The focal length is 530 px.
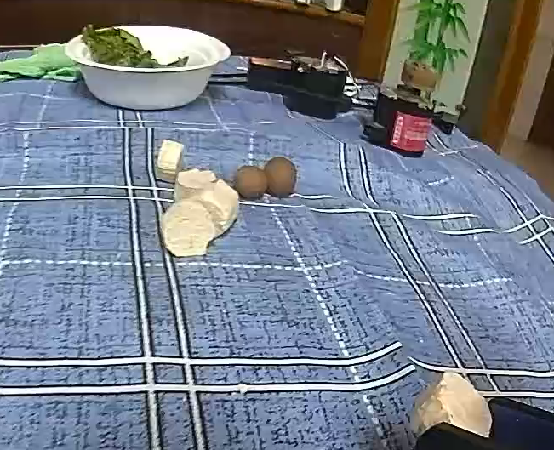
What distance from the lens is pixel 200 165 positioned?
1.199ft

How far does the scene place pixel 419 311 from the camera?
0.271 metres

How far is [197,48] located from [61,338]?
1.263 ft

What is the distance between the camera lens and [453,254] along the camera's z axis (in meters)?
0.326

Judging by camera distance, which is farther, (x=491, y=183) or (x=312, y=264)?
(x=491, y=183)

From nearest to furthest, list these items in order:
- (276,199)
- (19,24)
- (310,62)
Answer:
(276,199) < (310,62) < (19,24)

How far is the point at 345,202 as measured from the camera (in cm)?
35.6

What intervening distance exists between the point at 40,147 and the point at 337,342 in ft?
0.851

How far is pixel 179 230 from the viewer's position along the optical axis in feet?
0.857

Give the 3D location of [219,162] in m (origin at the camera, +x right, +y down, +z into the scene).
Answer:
(-0.039, -0.044, 0.370)

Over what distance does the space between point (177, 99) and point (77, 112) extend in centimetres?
8.7

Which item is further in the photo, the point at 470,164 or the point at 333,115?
the point at 333,115

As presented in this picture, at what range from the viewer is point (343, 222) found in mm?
337

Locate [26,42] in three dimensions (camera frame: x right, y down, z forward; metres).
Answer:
(-0.398, -0.341, 0.801)

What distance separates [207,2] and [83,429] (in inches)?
30.35

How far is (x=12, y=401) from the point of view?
163 mm

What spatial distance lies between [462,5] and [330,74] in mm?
597

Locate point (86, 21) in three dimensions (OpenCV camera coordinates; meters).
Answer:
(-0.286, -0.356, 0.793)

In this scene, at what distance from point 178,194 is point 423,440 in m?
0.217

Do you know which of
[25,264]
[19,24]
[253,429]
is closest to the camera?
[253,429]

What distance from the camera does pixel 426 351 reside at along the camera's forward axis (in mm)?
243

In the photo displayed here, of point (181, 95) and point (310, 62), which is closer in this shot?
point (181, 95)

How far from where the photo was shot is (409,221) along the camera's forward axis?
0.351m
